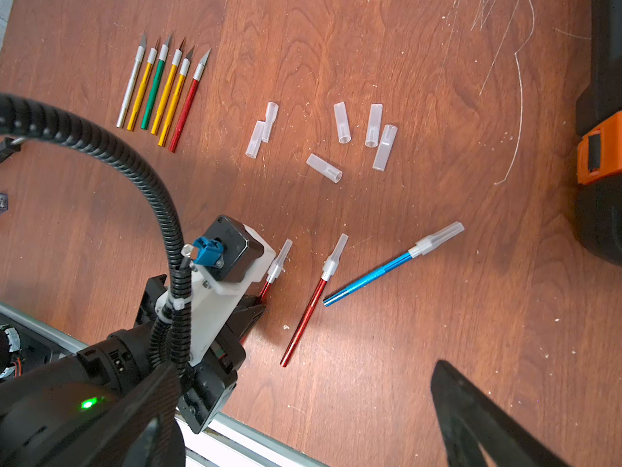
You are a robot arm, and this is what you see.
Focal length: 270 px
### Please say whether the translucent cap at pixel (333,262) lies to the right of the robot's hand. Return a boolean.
true

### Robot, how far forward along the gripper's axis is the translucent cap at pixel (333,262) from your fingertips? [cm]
roughly 15.8 cm

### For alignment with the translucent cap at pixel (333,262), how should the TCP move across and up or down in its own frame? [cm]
2.5 cm right; 5.8 cm down

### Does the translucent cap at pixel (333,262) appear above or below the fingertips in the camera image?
above

